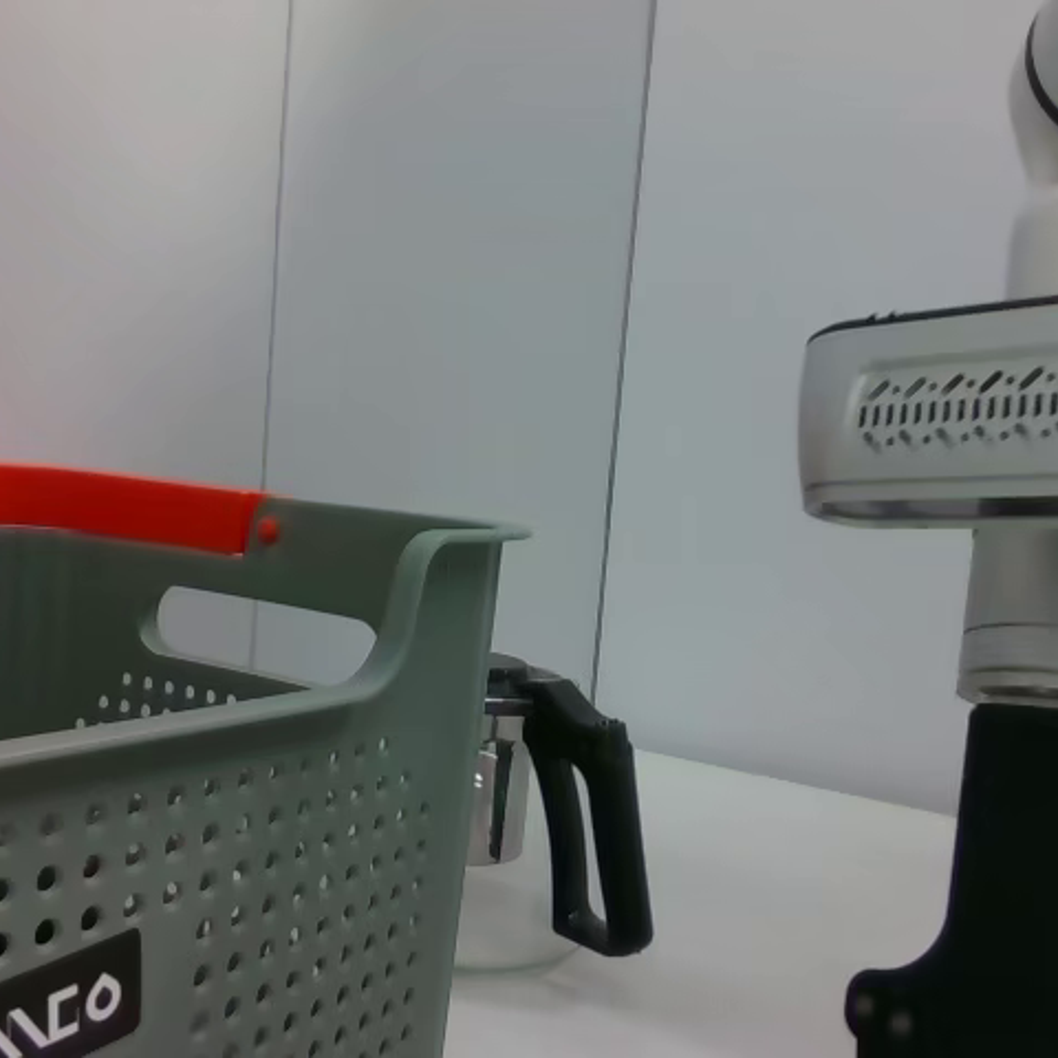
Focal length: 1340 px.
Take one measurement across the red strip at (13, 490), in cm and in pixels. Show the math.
Real span ≈ 2.4 cm
Opposite edges: (11, 526), (15, 465)
Apparent span = √((15 - 11)² + (526 - 465)²) = 61 px
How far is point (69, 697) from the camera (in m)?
0.510
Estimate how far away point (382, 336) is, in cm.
73.3
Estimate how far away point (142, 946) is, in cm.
27.4
